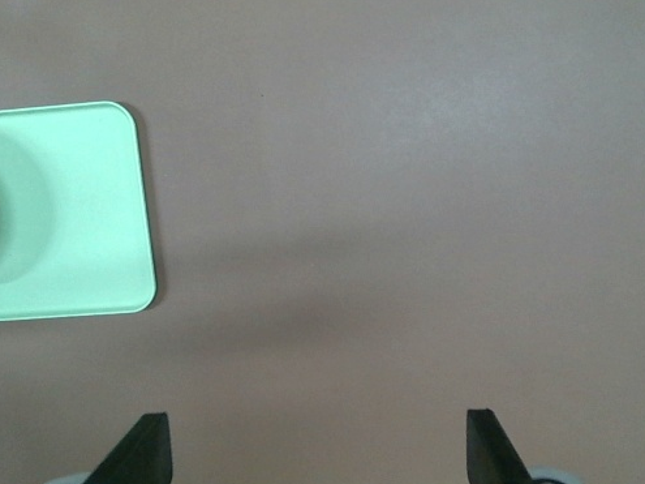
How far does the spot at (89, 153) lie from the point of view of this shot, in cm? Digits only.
64.0
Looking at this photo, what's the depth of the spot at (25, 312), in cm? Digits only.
68.4
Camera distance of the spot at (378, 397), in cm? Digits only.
65.3
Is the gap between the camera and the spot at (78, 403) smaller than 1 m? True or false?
True.
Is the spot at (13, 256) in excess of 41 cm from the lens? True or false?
True.
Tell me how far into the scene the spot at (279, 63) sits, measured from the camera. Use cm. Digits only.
59.9
